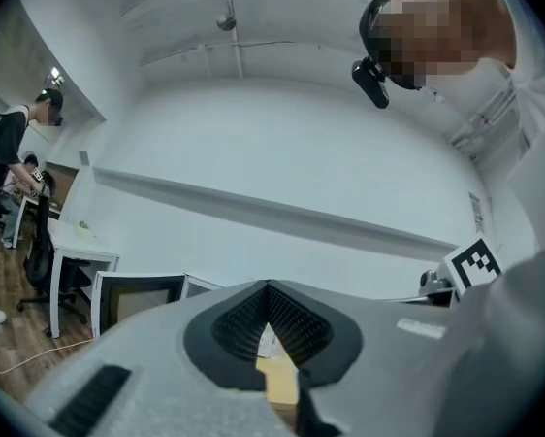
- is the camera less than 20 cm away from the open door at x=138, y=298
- no
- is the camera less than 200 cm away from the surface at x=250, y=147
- yes
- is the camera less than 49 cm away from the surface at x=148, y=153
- no
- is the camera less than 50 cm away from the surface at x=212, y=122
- no
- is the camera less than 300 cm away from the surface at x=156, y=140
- yes
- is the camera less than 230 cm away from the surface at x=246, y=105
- yes
